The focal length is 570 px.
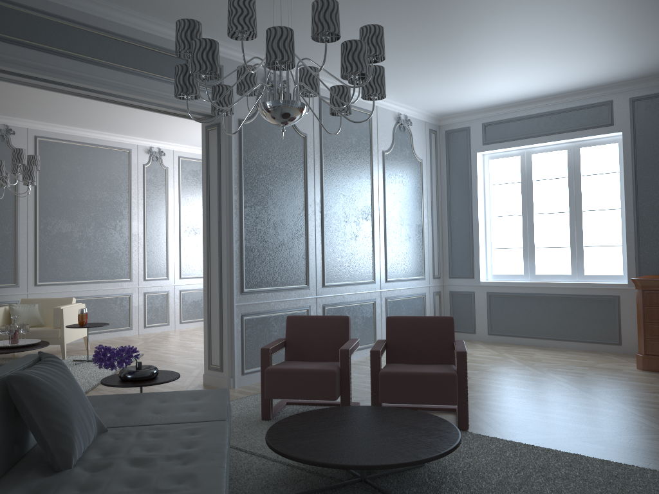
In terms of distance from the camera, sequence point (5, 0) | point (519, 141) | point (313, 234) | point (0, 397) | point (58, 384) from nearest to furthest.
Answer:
point (0, 397) < point (58, 384) < point (5, 0) < point (313, 234) < point (519, 141)

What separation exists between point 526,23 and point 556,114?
2261 millimetres

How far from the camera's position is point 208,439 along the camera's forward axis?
2089 millimetres

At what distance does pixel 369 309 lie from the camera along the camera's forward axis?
19.5 feet

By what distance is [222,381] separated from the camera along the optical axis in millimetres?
4564

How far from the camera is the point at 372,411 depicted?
291 cm

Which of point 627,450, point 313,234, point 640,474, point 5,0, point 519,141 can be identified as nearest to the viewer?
point 640,474

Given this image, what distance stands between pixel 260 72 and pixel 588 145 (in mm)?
3658

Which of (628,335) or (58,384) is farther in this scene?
(628,335)

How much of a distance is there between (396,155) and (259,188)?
214 cm

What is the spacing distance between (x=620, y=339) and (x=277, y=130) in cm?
402

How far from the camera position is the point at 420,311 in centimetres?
670

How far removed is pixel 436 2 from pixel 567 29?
1.23 meters

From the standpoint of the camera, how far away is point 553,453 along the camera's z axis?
291 cm

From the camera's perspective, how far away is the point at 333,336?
153 inches

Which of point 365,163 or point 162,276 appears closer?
point 365,163

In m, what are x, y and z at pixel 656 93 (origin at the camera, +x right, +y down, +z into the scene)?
(3.21, -1.41, 5.61)

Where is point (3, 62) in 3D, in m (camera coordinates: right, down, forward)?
(-1.92, -1.03, 3.36)

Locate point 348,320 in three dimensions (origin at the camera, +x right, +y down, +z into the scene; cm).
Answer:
(13, 57, 391)

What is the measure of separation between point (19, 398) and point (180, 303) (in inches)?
268

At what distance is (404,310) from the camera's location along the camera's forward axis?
6443 millimetres

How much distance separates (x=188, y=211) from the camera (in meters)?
8.64

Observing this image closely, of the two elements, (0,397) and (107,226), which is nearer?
(0,397)
